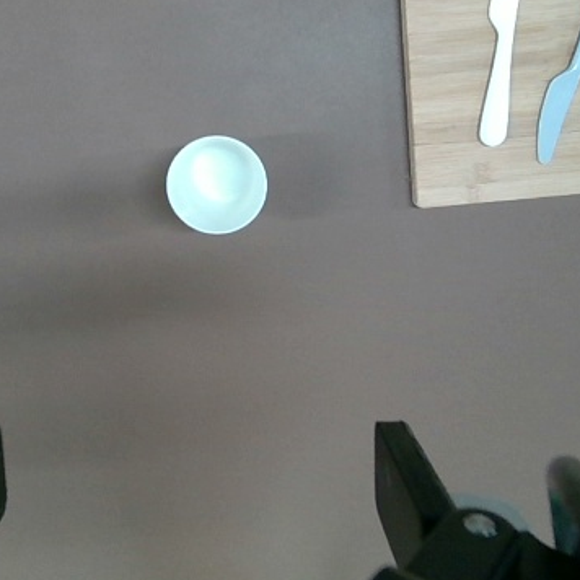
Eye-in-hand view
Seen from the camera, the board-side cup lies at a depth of 543 mm.
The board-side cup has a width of 79 mm.
